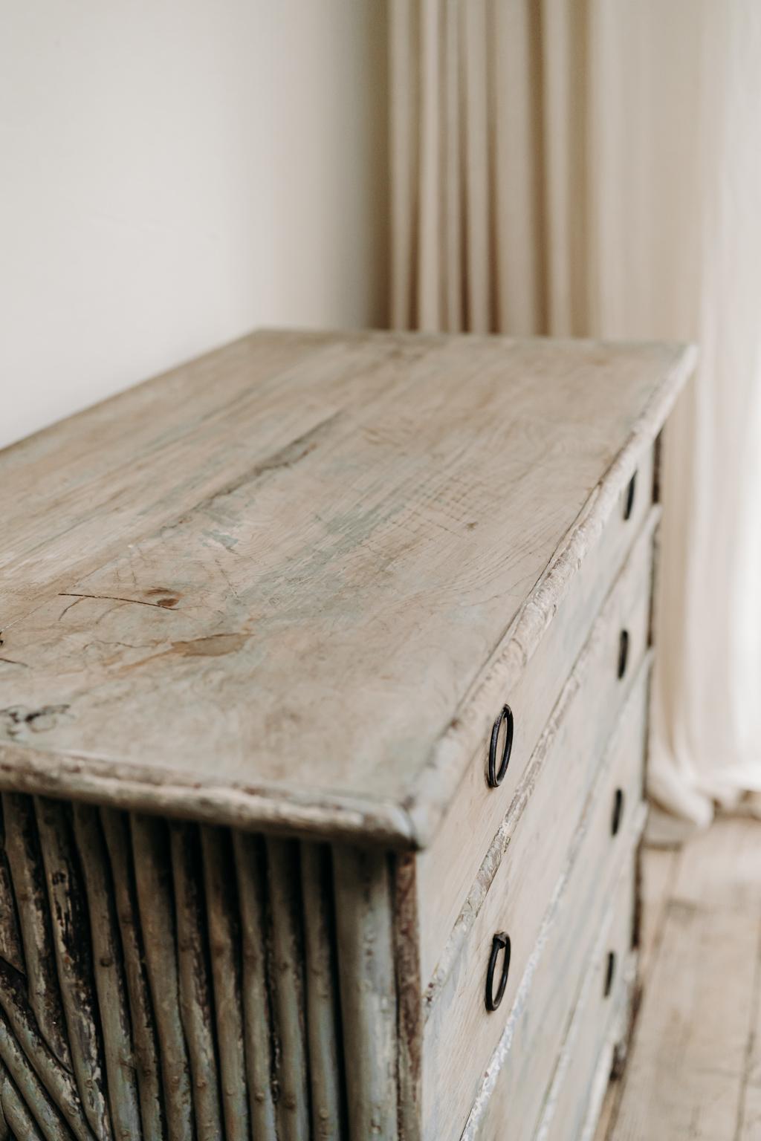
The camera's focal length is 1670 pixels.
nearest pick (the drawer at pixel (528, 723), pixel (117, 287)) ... drawer at pixel (528, 723)
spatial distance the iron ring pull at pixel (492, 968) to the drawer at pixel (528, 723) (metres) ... 0.2
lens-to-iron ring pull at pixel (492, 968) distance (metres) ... 1.4
